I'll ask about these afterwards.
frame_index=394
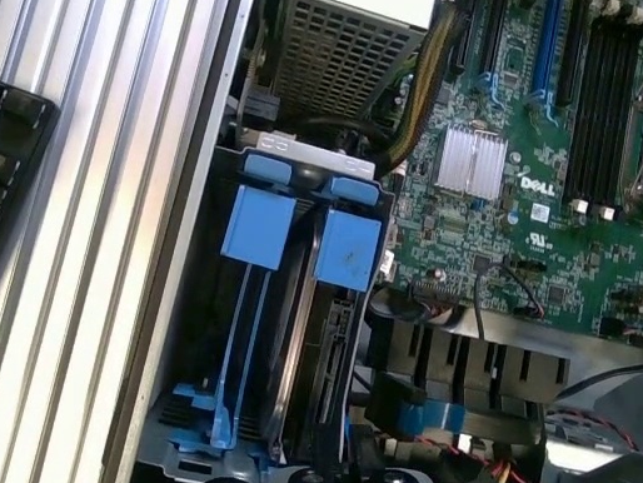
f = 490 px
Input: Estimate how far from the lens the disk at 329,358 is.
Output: 17.8 centimetres
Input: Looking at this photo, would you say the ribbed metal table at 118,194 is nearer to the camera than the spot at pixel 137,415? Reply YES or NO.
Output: NO
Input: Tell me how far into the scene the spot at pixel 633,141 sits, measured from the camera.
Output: 36.1 centimetres
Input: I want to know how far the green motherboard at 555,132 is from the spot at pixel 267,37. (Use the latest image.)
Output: 23.6 centimetres
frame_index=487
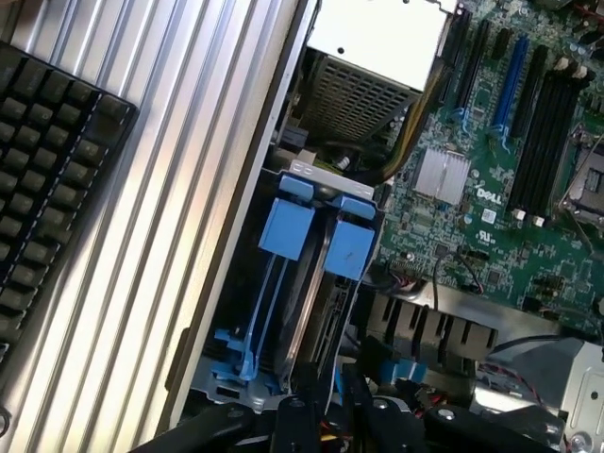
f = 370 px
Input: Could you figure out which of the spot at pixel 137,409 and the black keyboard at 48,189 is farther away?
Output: the spot at pixel 137,409
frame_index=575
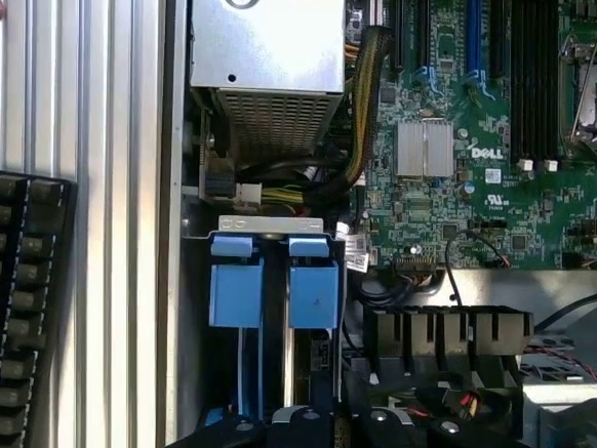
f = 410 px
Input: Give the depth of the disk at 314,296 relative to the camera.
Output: 17.0 centimetres
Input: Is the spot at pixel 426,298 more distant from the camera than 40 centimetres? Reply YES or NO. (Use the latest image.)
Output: NO
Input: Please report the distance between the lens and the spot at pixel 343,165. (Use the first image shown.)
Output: 18.0 centimetres
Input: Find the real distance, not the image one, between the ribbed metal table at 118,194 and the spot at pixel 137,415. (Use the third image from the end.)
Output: 20.4 centimetres
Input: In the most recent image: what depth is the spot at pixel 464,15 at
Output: 31.8 centimetres
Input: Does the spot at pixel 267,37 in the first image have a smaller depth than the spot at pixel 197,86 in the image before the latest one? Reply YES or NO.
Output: YES
